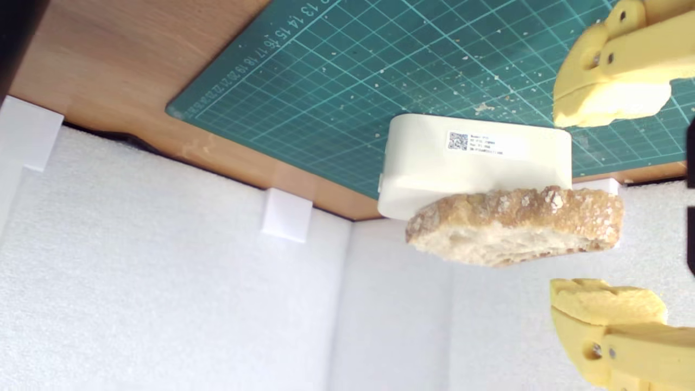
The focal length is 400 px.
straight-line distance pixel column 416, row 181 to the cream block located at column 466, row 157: 4.5 centimetres
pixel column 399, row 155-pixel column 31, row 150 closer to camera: Pixel column 399, row 155
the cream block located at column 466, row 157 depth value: 32.5 centimetres
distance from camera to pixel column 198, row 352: 54.3 centimetres
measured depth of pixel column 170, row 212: 54.1 centimetres
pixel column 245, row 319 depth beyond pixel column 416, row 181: 26.2 centimetres
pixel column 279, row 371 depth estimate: 61.2 centimetres
